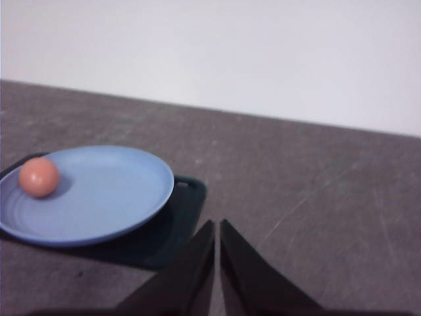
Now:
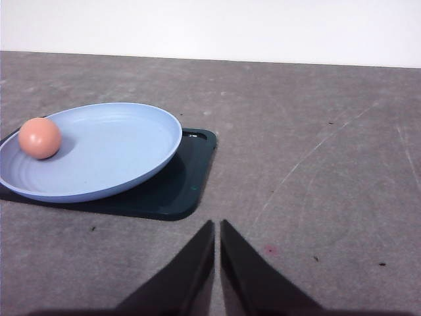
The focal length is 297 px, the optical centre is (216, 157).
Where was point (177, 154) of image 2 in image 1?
[168, 203]
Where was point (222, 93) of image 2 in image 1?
[214, 142]
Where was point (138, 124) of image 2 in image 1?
[132, 168]
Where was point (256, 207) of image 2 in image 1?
hidden
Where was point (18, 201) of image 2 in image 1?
[8, 239]
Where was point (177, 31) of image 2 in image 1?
[176, 79]
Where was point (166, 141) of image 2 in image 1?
[158, 189]
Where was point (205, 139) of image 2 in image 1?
[195, 188]
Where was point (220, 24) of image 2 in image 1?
[216, 78]
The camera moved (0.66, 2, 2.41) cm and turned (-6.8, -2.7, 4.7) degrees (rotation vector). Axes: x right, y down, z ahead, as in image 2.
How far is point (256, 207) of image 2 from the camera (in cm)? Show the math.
Match in image 1: hidden, so can't triangulate
Estimated depth ≈ 29.6 cm
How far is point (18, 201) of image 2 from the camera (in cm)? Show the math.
Match in image 1: (8, 239)
Lens distortion: small
Corrected for the turn = (8, 239) rotated by (6.8, 2.7, -4.7) degrees = (39, 215)
Parallax in x = 39 - 18 = 21 px
Pixels from centre = 39 - 216 = -177 px
Depth = (focal length · move right - pixels from centre · move ahead) / parallax = (297 · 0.66 - (-177) · 2.41) / 21 = (196.02 - (-426.57)) / 21 = 622.59 / 21 = 29.6 cm
